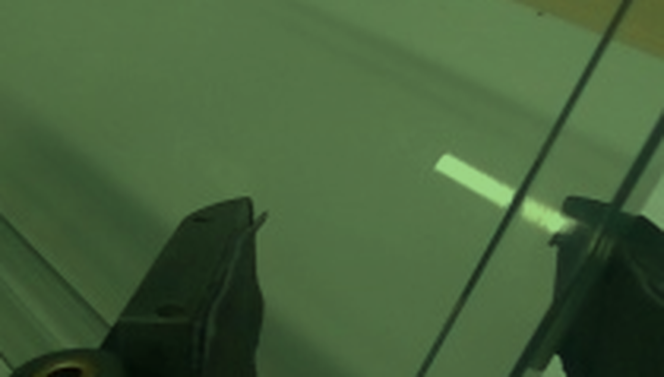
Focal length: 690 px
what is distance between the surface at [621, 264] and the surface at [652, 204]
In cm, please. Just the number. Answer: 12
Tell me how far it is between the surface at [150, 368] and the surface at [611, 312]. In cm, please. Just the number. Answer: 6
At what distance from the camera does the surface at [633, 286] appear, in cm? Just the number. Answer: 8
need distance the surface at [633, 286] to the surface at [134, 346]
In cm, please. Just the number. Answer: 6
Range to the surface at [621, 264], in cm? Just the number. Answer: 8
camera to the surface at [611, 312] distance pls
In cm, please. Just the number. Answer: 8
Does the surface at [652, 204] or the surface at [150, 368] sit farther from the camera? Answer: surface at [652, 204]
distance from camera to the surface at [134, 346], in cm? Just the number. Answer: 7
